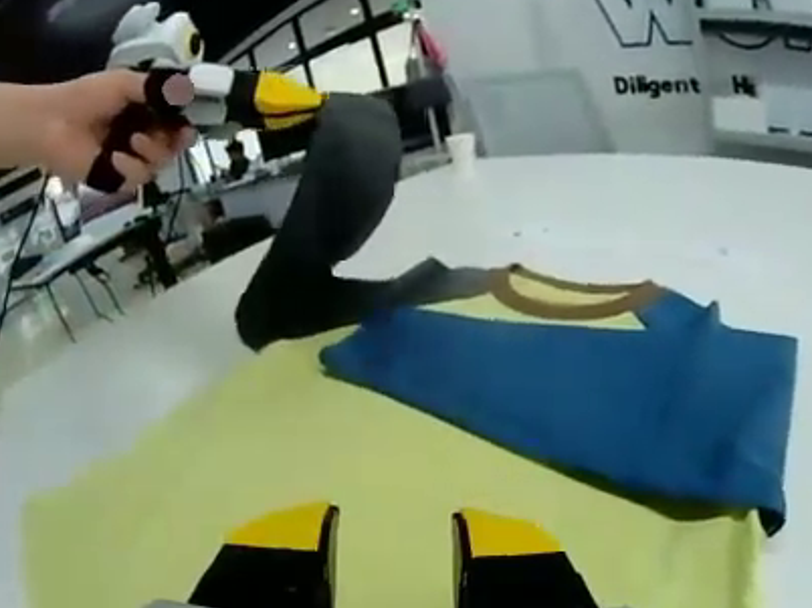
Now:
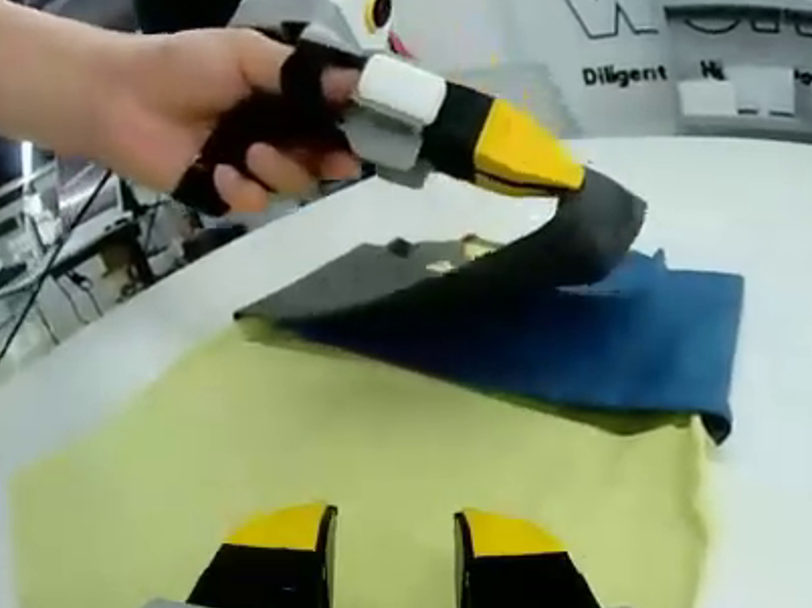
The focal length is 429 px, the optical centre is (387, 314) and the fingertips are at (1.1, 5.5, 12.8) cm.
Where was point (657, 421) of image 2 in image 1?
[712, 509]
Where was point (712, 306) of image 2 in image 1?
[763, 371]
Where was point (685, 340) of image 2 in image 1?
[737, 411]
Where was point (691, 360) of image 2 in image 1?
[744, 438]
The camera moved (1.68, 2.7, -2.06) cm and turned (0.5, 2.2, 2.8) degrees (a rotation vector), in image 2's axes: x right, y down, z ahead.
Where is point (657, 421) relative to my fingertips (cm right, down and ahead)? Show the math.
Match in image 1: (712, 509)
Lens distortion: too large to triangulate
Estimated depth ≈ 14.3 cm
Right of the camera ≈ 10.8 cm
Down from the camera ≈ 4.3 cm
From the fingertips = (right, down, depth) − fingertips = (10.8, 4.3, 14.3) − (1.1, 5.5, 12.8) = (9.7, -1.2, 1.5) cm
Between the fingers? no
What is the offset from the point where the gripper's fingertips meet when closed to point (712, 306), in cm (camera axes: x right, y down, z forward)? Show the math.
Match in image 1: (763, 371)
Lens distortion: too large to triangulate
Estimated depth ≈ 18.6 cm
Right of the camera ≈ 17.8 cm
Down from the camera ≈ -0.5 cm
From the fingertips = (right, down, depth) − fingertips = (17.8, -0.5, 18.6) − (1.1, 5.5, 12.8) = (16.7, -6.0, 5.8) cm
Between the fingers? no
